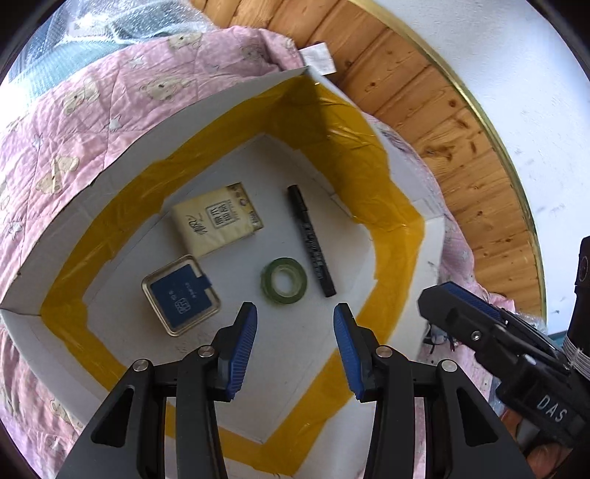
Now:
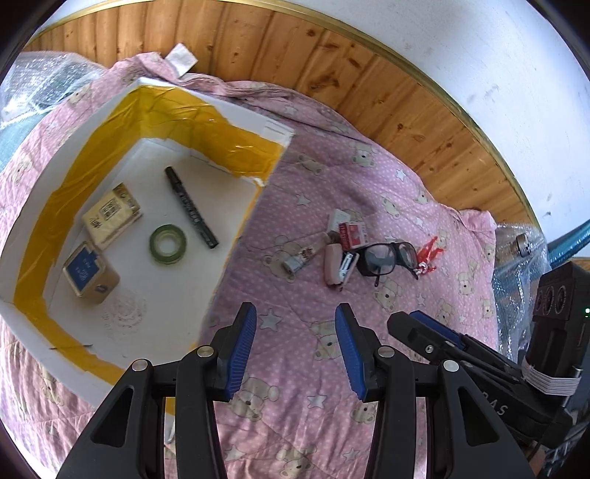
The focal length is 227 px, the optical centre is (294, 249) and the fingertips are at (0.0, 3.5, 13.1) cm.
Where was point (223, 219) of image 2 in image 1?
[338, 266]
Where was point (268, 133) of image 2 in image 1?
[420, 205]
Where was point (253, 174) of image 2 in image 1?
[373, 227]
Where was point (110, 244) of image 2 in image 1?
[205, 257]
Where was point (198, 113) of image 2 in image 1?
[362, 148]
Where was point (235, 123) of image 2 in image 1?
[394, 178]
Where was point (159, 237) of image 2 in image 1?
[276, 270]
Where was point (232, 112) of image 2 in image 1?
[399, 167]
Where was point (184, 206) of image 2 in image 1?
[306, 241]
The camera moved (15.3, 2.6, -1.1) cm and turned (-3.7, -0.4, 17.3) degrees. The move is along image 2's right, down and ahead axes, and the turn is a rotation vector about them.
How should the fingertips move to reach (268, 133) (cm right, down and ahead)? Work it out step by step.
Same point in image 1: (420, 205)
Lens distortion: too large to triangulate
Depth by eye ≈ 23.3 cm
Right of the camera ≈ -3.0 cm
Down from the camera ≈ -13.2 cm
Offset = (right, down, depth) − fingertips = (-3.0, -13.2, 23.3) − (0.0, 3.5, 13.1) = (-3.0, -16.7, 10.2) cm
Between the fingers? no
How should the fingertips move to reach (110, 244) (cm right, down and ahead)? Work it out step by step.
Same point in image 1: (205, 257)
Lens distortion: too large to triangulate
Depth by eye ≈ 21.6 cm
Right of the camera ≈ -23.3 cm
Down from the camera ≈ -0.6 cm
Offset = (right, down, depth) − fingertips = (-23.3, -0.6, 21.6) − (0.0, 3.5, 13.1) = (-23.3, -4.1, 8.5) cm
Between the fingers? no
